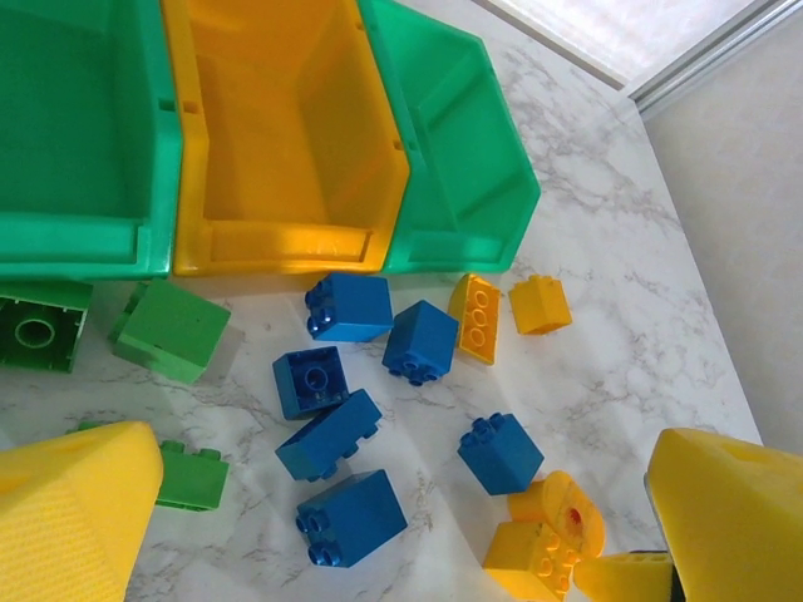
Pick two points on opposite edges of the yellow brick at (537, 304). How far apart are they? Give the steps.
True span ≈ 4.2 cm
Edges: (513, 312), (564, 297)
Span in the image = √((564 − 513)² + (312 − 297)²) = 53 px
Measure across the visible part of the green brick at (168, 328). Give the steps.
True span ≈ 4.0 cm
Edges: (150, 369), (186, 291)
Span in the image = √((186 − 150)² + (369 − 291)²) = 86 px
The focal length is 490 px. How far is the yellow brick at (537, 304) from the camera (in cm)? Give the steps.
Depth = focal length × true span / span in the image = 490 × 4.2 / 53 = 38.8 cm
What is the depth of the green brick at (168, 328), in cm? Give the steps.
Depth = focal length × true span / span in the image = 490 × 4.0 / 86 = 22.8 cm
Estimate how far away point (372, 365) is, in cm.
31.0
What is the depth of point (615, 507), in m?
0.391
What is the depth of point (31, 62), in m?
0.255
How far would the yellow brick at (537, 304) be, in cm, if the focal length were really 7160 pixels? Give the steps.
Depth = focal length × true span / span in the image = 7160 × 4.2 / 53 = 567.4 cm
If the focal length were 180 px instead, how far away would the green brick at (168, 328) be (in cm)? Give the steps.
Depth = focal length × true span / span in the image = 180 × 4.0 / 86 = 8.4 cm
